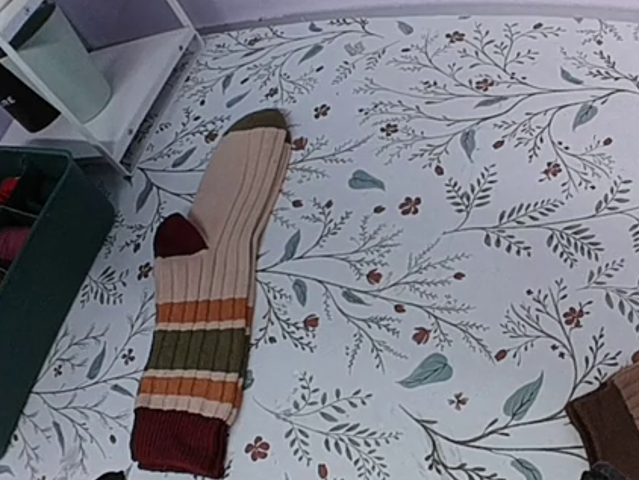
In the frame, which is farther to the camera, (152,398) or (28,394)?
(28,394)

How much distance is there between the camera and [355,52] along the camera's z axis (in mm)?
493

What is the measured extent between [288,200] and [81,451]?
27.1 centimetres

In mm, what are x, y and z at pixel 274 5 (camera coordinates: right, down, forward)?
(-57, -286, 586)

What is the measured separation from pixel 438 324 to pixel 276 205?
172 mm

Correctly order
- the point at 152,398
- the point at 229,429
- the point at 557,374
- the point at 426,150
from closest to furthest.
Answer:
the point at 557,374
the point at 229,429
the point at 152,398
the point at 426,150

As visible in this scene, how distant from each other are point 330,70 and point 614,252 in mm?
316

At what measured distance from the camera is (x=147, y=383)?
36.4cm

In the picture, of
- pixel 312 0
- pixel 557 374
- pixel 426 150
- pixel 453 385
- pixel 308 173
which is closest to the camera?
pixel 557 374

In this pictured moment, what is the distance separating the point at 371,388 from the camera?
31.3 cm

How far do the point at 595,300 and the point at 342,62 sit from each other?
0.329 m

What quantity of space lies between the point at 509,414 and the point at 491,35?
0.340 metres

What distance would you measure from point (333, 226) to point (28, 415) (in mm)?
330

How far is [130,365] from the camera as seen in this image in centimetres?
39.3

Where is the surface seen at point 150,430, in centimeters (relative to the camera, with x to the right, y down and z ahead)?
(-12.1, 13.5, 33.8)

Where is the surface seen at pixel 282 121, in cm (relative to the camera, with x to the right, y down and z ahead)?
(-3.4, -10.7, 45.9)

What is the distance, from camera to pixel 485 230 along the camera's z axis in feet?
1.117

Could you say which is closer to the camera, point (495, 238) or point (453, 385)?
point (453, 385)

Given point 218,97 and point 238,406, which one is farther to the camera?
point 218,97

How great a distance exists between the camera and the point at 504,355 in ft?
0.960

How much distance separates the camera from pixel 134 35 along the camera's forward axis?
2.241 ft

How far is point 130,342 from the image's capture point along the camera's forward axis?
15.93 inches

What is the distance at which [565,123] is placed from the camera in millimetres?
360
